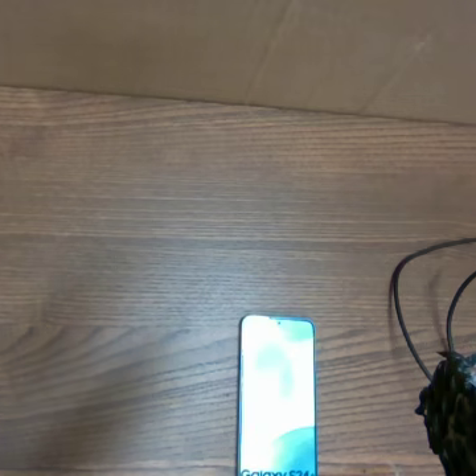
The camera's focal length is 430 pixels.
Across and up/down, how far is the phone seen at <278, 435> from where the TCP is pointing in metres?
The move is 0.078 m right and 0.271 m down.

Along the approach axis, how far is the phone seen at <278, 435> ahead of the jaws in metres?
Estimated 0.210 m.

